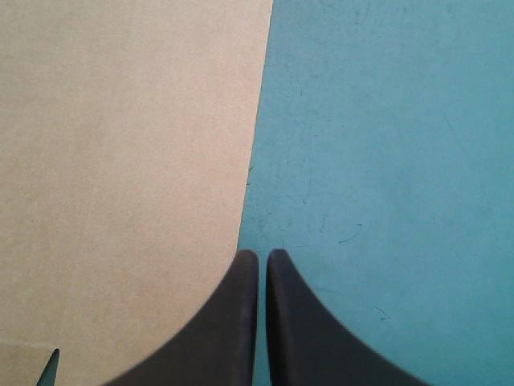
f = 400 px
end effector approach distance the board at (121, 161) = 15.7 cm
the board at (121, 161) sideways correction = left 9.5 cm
